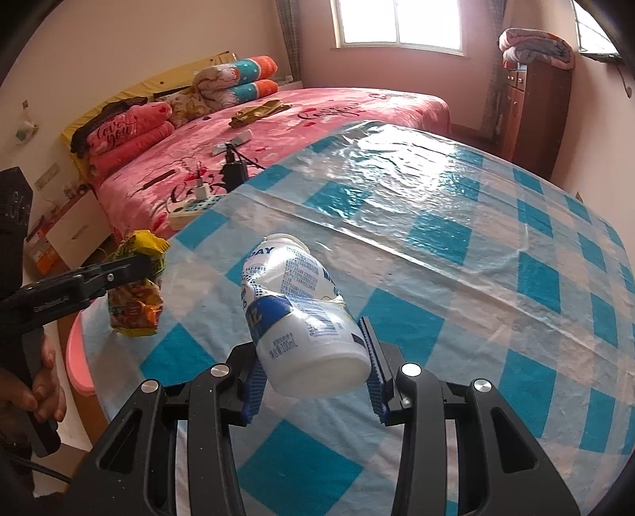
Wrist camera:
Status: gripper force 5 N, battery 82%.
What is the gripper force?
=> 5 N
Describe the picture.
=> A gripper holds a white and blue plastic bottle over a table with a checkered cover, while another holds a yellow packet, in a bedroom with a pink bed.
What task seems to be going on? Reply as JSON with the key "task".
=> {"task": "picking up a plastic bottle with a gripper"}
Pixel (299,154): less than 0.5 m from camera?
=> Yep.
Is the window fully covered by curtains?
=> No, it's uncovered.
